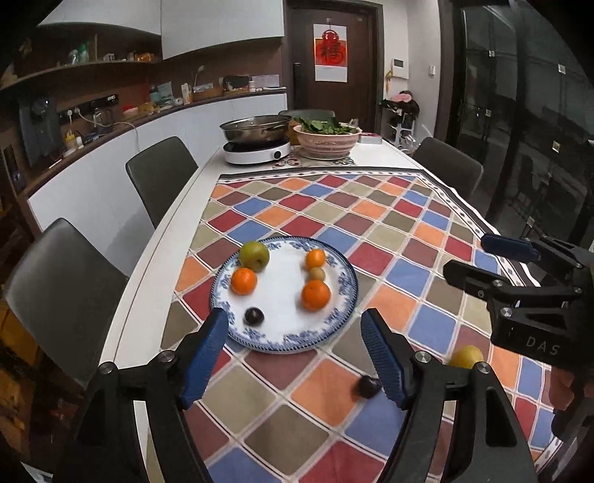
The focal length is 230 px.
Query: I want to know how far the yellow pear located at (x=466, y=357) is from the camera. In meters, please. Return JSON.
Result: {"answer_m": 0.189}
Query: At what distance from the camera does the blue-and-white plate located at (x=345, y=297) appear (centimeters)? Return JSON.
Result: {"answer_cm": 30.7}
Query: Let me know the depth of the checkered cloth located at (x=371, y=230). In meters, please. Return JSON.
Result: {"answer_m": 0.437}
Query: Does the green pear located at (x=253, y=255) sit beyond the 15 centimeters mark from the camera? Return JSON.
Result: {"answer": true}
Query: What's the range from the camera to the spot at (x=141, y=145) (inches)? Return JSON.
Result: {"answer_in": 38.3}
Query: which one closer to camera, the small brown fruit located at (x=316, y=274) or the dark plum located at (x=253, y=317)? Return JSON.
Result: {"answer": "dark plum"}
